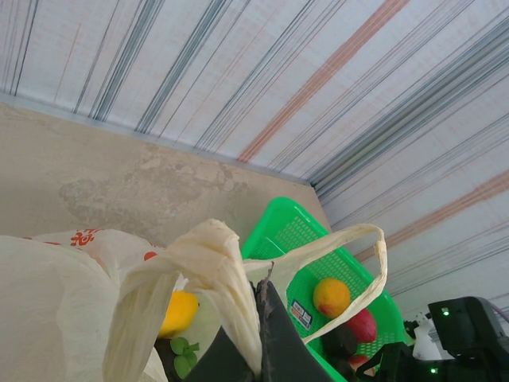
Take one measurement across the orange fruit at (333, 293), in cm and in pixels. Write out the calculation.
Real size ≈ 7.3 cm
Edges: (318, 309), (345, 283)
Size in the image = √((345 − 318)² + (309 − 283)²) = 37 px
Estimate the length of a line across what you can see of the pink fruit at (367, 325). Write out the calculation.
Real size ≈ 4.7 cm
Edges: (356, 334), (375, 320)
Size in the image = √((375 − 356)² + (334 − 320)²) = 24 px
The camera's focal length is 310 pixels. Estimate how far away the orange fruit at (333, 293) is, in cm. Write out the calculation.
Depth = focal length × real size / size in the image = 310 × 7.3 / 37 = 61.2 cm
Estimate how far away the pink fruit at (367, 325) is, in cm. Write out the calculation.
Depth = focal length × real size / size in the image = 310 × 4.7 / 24 = 60.7 cm
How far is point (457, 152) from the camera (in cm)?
70.8
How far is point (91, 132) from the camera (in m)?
0.530
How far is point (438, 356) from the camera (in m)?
0.460
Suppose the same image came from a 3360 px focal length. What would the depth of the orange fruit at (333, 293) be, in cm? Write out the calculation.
Depth = focal length × real size / size in the image = 3360 × 7.3 / 37 = 662.9 cm
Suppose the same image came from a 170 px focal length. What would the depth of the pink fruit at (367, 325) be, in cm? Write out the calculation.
Depth = focal length × real size / size in the image = 170 × 4.7 / 24 = 33.3 cm
